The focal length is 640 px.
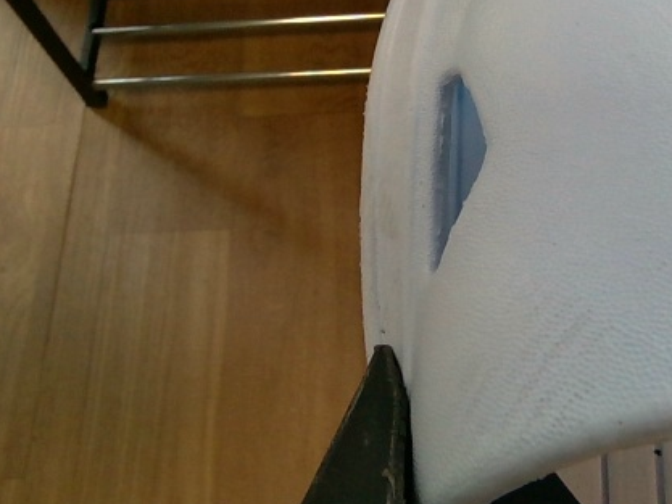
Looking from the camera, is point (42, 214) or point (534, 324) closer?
point (534, 324)

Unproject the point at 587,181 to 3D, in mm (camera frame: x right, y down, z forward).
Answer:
(26, -7, 64)

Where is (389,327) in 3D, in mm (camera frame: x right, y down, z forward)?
(7, 10, 90)

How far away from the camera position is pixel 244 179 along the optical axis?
1.978 feet

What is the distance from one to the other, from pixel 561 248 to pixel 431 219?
2.3 cm

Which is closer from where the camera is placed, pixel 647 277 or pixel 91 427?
pixel 647 277

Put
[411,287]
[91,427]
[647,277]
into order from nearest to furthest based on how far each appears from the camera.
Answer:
[647,277] → [411,287] → [91,427]

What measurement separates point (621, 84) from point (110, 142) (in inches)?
24.21

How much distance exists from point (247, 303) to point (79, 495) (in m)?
0.20

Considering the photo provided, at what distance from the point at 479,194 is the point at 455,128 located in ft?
0.06

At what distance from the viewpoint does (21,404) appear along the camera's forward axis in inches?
21.84

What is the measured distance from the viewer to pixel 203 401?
0.54 meters

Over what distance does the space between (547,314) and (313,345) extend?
49.4cm

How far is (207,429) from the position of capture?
0.53 meters

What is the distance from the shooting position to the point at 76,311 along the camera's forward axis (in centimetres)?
57.2

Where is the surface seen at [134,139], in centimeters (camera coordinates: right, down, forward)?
(-19.3, -10.9, 62.2)

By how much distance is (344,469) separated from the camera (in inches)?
2.73

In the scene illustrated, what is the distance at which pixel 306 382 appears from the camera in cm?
53.9

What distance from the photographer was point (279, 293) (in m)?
0.56

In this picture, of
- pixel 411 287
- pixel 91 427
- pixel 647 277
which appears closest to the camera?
pixel 647 277

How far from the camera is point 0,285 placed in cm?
59.1

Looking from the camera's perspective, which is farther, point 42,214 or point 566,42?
point 42,214

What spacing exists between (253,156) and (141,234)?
12.5cm
